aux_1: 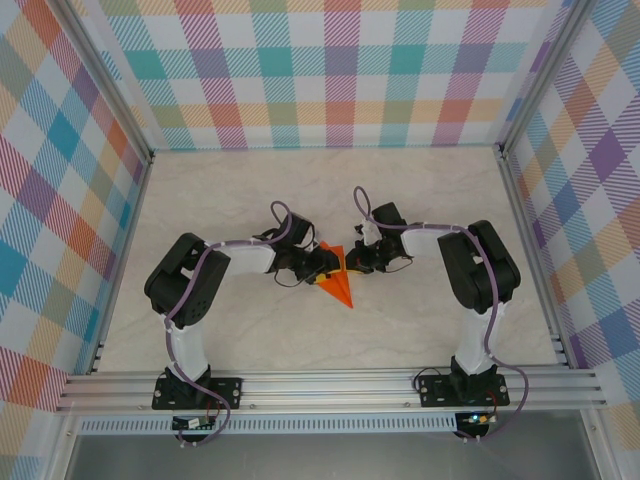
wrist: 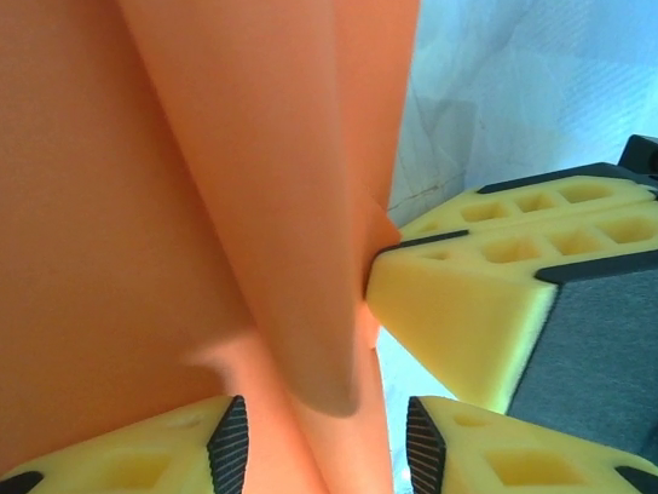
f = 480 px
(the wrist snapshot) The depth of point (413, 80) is 0.100m.
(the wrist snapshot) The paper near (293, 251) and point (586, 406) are 0.067m apart.
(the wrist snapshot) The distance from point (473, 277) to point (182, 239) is 0.054m.
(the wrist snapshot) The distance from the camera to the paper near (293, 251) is 0.078m.
